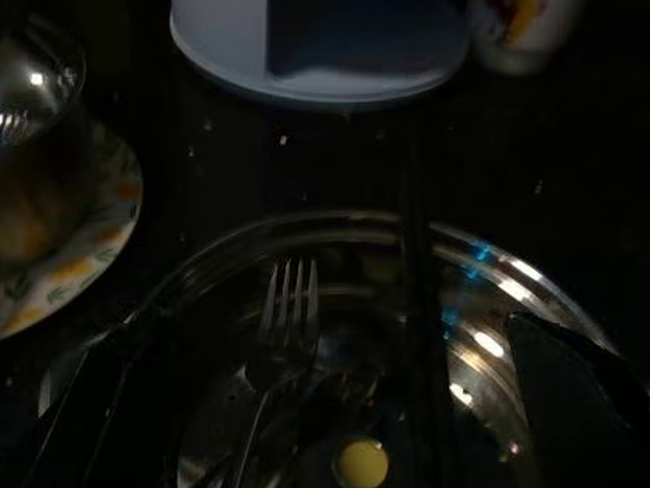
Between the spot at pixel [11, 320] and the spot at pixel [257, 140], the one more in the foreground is the spot at pixel [11, 320].
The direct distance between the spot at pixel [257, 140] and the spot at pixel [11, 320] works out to 18.7 cm.
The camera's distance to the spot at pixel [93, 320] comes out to 25.9 cm.
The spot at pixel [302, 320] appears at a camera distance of 23.2 cm.
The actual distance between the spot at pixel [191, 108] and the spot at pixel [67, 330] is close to 18.7 cm.
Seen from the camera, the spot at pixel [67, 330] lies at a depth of 25.4 cm.
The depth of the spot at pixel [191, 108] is 38.3 cm.
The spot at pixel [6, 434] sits 21.9 cm from the camera.
